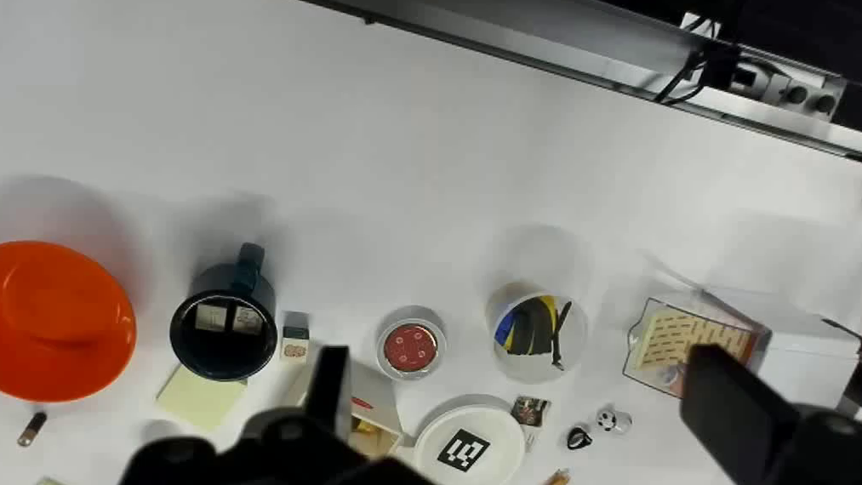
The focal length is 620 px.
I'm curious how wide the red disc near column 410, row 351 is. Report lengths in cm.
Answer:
Roughly 6.3 cm.
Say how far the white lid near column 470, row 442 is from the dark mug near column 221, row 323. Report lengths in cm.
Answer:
Roughly 36.8 cm.
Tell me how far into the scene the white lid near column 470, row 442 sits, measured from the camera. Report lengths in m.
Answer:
Roughly 0.831 m.
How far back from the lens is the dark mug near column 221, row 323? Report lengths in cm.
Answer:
Roughly 67.5 cm.
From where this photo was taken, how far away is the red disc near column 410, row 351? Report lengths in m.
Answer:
Roughly 0.758 m.
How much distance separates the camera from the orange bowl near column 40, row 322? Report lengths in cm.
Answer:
Roughly 66.9 cm.
